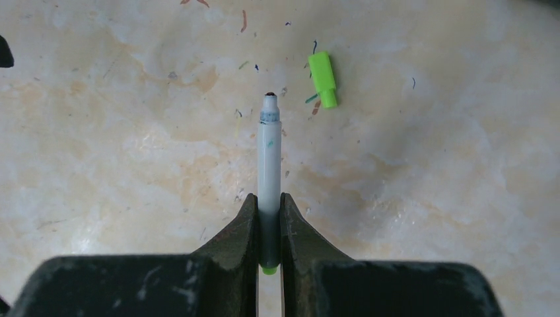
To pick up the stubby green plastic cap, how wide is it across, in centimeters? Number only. 1.3
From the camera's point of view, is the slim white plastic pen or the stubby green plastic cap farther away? stubby green plastic cap
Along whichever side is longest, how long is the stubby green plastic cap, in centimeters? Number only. 3.5
